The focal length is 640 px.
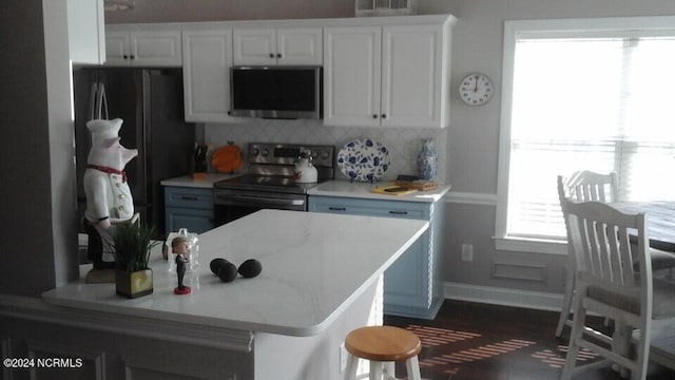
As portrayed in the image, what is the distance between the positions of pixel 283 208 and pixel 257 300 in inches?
105

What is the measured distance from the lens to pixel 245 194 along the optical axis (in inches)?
179

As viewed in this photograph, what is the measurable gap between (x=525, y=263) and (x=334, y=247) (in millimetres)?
2611

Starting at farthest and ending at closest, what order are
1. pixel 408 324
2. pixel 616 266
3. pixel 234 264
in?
pixel 408 324
pixel 616 266
pixel 234 264

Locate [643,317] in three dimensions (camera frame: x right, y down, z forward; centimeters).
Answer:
(139, 58, 291)

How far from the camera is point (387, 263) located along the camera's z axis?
227cm

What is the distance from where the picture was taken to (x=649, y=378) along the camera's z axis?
347 centimetres

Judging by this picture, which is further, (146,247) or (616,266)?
(616,266)

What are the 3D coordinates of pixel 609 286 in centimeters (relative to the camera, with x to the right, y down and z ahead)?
(129, 46, 305)

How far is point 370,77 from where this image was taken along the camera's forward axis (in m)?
4.47

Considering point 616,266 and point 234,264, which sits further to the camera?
point 616,266

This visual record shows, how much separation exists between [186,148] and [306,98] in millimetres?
1173

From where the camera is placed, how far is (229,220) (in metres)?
4.65

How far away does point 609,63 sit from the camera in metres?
4.36

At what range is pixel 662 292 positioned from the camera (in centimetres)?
324

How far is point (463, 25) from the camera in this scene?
458 centimetres

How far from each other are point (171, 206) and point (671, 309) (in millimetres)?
3347

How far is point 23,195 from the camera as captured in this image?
6.24 ft

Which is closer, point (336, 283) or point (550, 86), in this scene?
point (336, 283)

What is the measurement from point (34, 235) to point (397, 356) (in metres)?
1.25

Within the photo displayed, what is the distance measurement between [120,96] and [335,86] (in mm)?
1540

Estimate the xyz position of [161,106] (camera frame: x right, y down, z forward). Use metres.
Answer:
(-1.31, -0.62, 4.79)

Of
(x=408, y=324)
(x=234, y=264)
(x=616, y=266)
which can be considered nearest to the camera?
(x=234, y=264)
